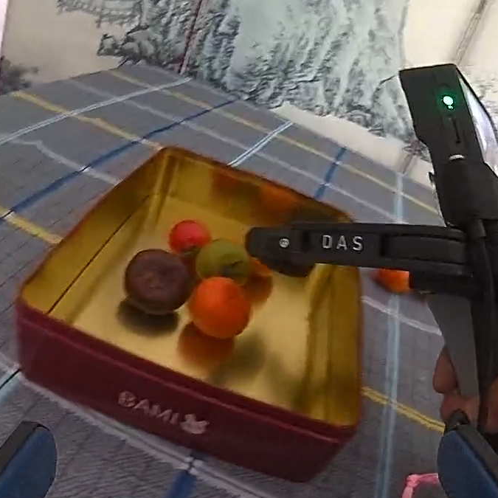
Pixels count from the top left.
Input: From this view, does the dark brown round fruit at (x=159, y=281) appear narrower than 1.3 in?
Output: No
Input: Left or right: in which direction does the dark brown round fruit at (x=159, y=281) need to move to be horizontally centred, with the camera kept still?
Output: Right
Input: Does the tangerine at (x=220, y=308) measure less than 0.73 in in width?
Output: No
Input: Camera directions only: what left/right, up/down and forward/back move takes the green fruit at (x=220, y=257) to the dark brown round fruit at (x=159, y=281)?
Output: 1.4 in left, 0.7 in down, 1.2 in back
